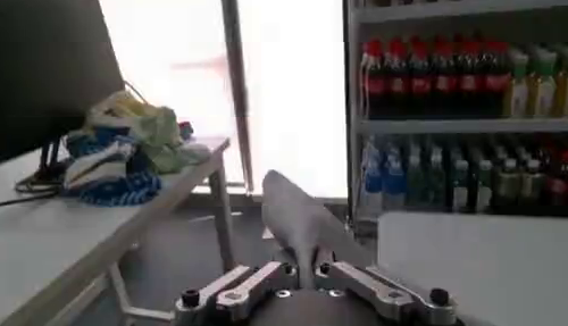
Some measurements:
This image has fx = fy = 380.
**Tell me the distance between the camera and the spot at 417,197.**
1.33m

**Figure out whether the spot at 458,123 or the spot at 39,216 is nearer the camera.**
the spot at 39,216

**Find the distance between the spot at 164,235 and the camera.**
2.14m

**Between the spot at 474,53 and the spot at 332,114, which is nearer the lens?**
the spot at 474,53

